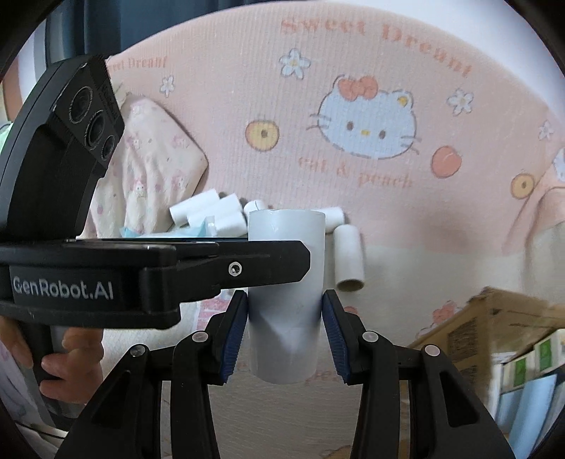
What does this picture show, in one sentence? It shows black robotic fingers around a white cylindrical object, over pink fabric printed with a cartoon cat, with a cardboard box nearby.
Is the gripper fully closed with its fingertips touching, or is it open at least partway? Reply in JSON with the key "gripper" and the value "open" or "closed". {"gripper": "open"}
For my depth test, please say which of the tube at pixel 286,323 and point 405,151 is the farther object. point 405,151
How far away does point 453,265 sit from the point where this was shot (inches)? 12.5 inches
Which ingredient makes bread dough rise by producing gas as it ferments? Yeast
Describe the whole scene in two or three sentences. A black robotic gripper holds a smooth white cylindrical object above a pale pink, cartoon-printed fabric that looks like bedding. More white objects, some of them cylindrical, lie on the fabric behind it. An open cardboard box with packages inside stands at the lower right, and a large black robotic hand or gripper part fills the left side.
